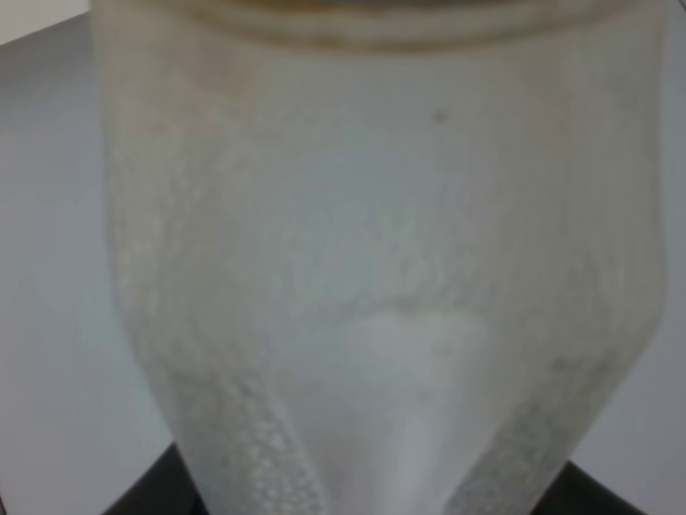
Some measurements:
> The point at (x=35, y=334) is how far from the camera? Measure in metres.
0.302m
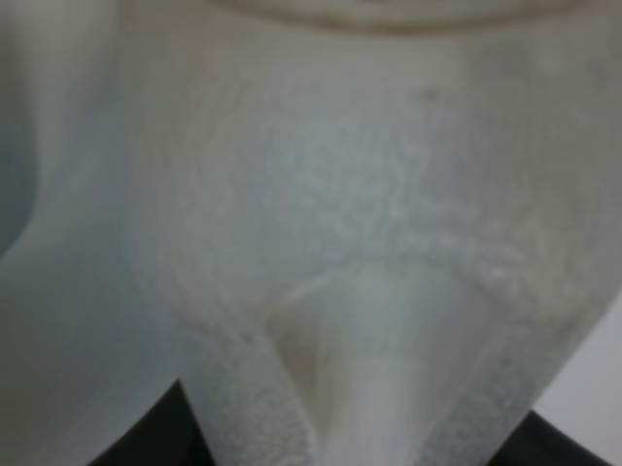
> The point at (x=606, y=328) is how far from the camera? Measure in metres.
0.243m
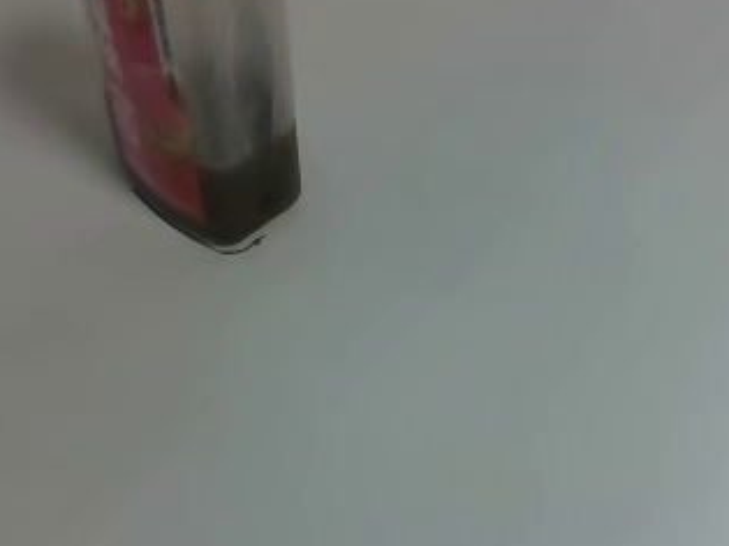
> The point at (x=3, y=299) is how far from the camera? Measure in metres.
0.447m
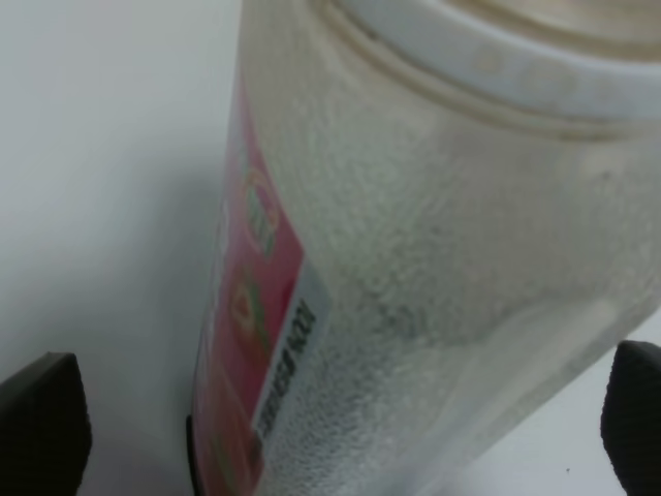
> The point at (x=553, y=430) is how far from the camera? Measure in metres.
0.197m
